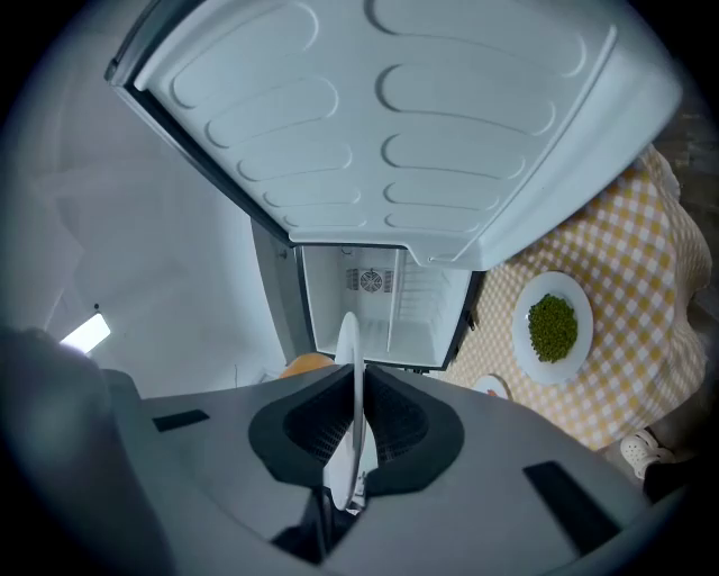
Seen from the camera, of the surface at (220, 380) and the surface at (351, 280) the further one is the surface at (220, 380).
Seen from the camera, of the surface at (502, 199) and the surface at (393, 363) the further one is the surface at (393, 363).
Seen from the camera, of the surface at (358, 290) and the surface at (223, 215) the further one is the surface at (223, 215).
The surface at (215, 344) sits 190.1 cm from the camera.
